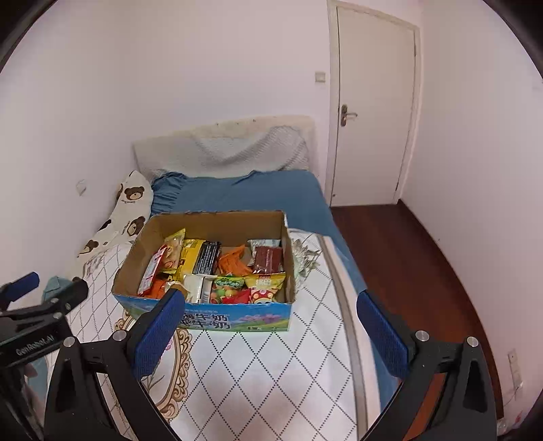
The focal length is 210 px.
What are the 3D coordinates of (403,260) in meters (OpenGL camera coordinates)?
(1.083, -0.233, -1.455)

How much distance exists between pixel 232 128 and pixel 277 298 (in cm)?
146.9

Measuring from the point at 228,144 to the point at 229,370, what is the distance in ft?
5.155

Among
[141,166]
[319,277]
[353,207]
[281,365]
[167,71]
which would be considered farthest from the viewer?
[353,207]

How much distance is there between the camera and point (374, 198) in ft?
6.612

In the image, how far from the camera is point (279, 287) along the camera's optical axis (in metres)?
0.410

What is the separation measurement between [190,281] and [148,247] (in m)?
0.160

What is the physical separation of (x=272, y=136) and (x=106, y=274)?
1.455 metres

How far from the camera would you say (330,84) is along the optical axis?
1315 mm

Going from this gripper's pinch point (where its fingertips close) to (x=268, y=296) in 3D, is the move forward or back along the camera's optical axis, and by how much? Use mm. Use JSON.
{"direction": "forward", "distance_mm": 255}

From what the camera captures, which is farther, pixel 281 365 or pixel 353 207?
pixel 353 207

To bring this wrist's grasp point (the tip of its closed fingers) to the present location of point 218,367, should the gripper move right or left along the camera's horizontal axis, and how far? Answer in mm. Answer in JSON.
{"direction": "left", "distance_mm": 95}

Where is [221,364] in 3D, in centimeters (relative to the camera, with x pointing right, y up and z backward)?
(-8.9, -24.0, -31.6)

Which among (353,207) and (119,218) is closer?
(119,218)

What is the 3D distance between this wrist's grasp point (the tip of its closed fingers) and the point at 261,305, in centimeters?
18.5

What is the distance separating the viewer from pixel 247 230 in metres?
0.512

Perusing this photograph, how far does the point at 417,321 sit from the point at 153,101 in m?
2.581

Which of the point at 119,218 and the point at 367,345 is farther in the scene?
the point at 119,218

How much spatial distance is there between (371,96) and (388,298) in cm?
160.8

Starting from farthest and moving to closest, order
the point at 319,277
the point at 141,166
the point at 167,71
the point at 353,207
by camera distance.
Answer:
the point at 353,207
the point at 141,166
the point at 167,71
the point at 319,277

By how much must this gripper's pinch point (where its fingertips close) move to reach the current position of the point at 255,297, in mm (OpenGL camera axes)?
(-29, -88, -254)

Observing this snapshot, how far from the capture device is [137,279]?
0.391 metres

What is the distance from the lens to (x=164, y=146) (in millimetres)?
1499

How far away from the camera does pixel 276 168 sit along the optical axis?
166.3 cm

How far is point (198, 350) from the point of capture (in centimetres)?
33.6

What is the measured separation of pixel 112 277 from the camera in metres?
0.459

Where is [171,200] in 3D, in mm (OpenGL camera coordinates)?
(-733, 234, -1418)
